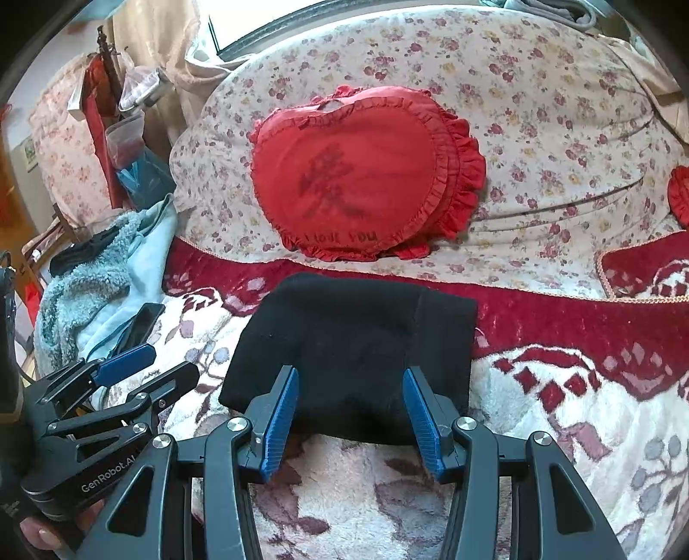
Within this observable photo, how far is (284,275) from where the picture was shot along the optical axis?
40.6 centimetres

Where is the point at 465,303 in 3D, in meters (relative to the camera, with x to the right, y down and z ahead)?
(0.101, -0.002, 0.210)

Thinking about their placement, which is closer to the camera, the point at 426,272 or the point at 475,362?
the point at 475,362

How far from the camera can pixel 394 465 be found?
0.588ft

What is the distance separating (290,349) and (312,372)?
0.032 meters

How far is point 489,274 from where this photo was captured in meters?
0.357

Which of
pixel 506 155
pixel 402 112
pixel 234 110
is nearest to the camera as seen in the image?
pixel 402 112

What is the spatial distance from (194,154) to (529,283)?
3.107 feet

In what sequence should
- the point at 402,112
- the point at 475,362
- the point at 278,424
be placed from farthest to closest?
the point at 402,112 → the point at 475,362 → the point at 278,424

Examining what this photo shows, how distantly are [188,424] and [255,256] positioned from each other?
1.351 ft

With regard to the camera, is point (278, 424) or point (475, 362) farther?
point (475, 362)

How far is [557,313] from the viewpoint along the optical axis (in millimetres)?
236

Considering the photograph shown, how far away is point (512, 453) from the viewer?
65mm

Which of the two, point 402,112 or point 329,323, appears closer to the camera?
point 329,323

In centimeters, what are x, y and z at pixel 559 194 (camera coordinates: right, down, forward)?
(37.4, -19.5, 32.3)

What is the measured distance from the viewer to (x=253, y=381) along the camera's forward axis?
212mm

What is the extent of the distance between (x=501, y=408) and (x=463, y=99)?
1.703ft

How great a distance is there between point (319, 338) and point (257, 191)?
14.93 inches

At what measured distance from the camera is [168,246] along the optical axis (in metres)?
0.518

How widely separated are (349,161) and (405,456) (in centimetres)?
38.5

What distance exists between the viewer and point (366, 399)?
0.181 m

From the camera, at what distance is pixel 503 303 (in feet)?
0.878

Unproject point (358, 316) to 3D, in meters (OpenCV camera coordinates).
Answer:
(0.011, 0.010, 0.231)
